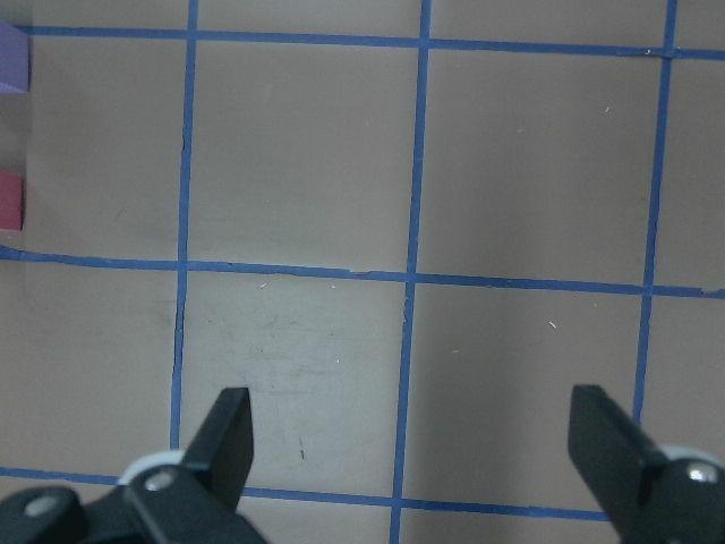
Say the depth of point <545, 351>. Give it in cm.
About 54.1cm.

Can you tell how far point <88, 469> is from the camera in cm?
About 56.6cm.

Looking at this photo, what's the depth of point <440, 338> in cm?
About 54.5cm.

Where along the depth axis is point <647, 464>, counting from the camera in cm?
About 10.7cm.

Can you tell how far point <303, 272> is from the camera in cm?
About 54.9cm.

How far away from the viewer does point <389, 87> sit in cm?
About 53.9cm.

